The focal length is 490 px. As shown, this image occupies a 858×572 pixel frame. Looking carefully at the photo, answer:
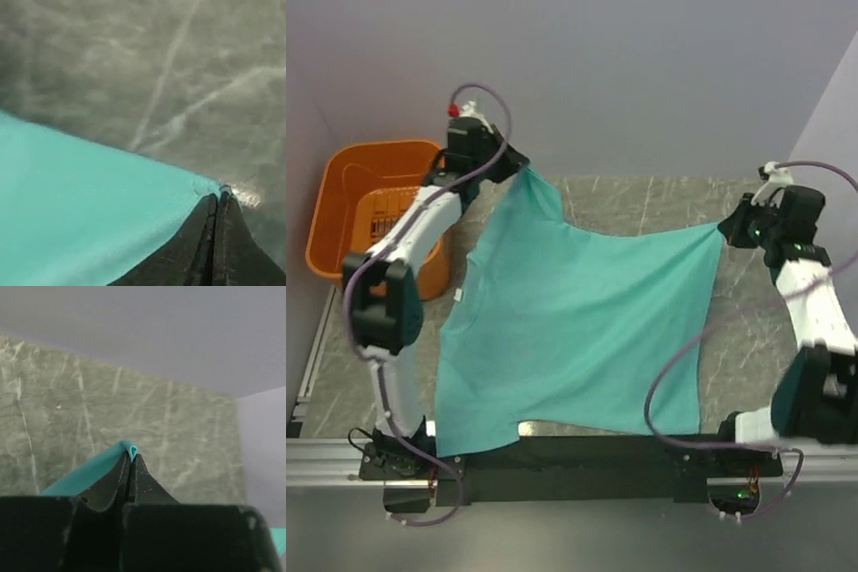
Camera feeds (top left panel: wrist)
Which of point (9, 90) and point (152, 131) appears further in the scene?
point (9, 90)

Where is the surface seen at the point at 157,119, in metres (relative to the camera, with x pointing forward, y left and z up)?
(0.393, -0.013, 0.019)

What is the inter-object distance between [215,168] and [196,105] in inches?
2.06

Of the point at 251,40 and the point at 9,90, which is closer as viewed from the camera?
the point at 251,40

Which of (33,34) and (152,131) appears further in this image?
(33,34)

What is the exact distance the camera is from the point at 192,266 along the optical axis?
9.2 centimetres

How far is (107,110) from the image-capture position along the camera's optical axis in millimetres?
416

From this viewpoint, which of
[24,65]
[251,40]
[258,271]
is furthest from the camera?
[24,65]

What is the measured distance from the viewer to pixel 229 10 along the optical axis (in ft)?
1.266

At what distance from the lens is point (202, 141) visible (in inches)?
14.64

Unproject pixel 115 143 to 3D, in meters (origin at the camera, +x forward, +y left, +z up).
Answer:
(0.406, 0.021, 0.000)

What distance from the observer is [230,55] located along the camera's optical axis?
37.7 centimetres

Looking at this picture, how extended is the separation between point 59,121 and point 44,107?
2.1 cm

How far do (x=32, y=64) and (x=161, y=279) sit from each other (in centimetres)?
40.0

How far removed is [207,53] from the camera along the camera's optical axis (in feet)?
1.266

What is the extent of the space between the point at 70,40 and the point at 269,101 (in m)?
0.190

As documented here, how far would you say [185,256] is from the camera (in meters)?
0.096

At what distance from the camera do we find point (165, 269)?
91mm

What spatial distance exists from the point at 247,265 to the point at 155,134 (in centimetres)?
30.3

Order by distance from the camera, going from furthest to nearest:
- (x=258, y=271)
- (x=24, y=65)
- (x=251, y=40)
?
(x=24, y=65)
(x=251, y=40)
(x=258, y=271)

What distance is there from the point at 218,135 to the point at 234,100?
2.9cm

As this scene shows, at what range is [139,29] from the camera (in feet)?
1.376

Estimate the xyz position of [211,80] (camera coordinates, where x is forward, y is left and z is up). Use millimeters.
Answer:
(379, -54, 48)
